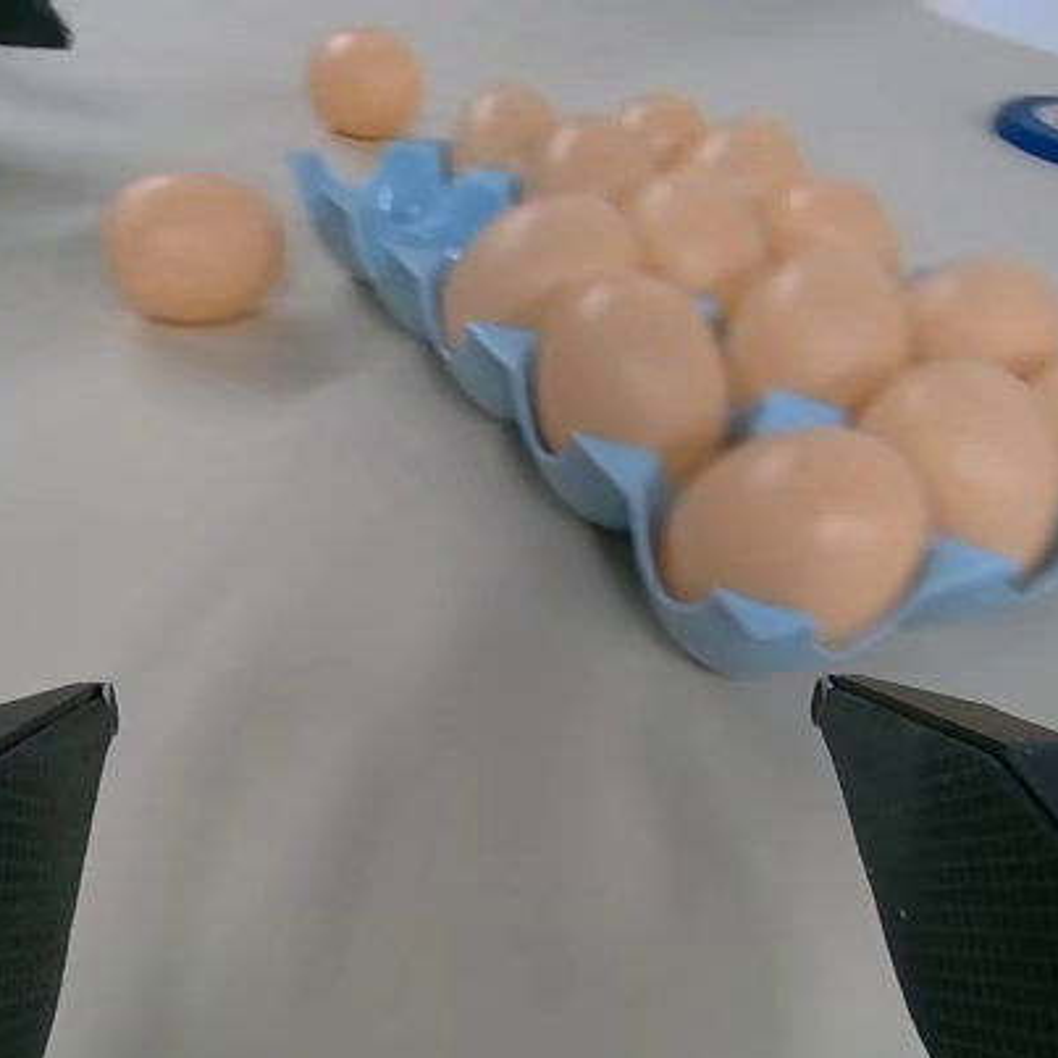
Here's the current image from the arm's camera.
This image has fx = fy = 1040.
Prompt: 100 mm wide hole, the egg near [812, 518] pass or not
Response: Yes

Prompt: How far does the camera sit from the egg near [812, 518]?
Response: 174 mm

